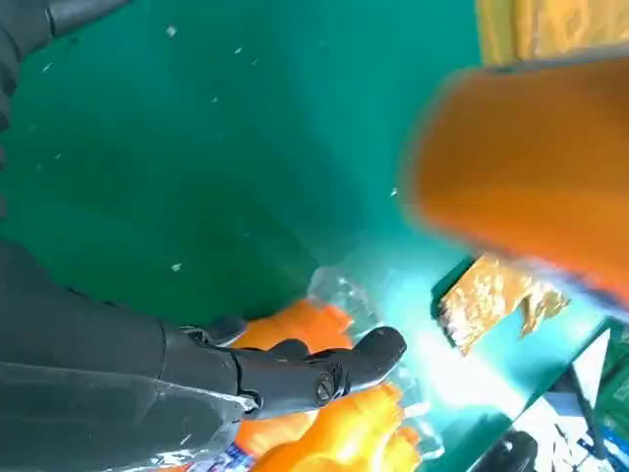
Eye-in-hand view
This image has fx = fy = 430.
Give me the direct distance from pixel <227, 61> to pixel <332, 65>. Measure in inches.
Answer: 2.4 inches
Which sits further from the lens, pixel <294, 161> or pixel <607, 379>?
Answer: Pixel <607, 379>
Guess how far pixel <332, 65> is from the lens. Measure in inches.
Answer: 9.2 inches
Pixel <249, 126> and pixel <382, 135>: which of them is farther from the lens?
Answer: Pixel <382, 135>
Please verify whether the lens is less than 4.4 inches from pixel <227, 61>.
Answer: No
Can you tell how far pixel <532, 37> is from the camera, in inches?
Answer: 11.9 inches
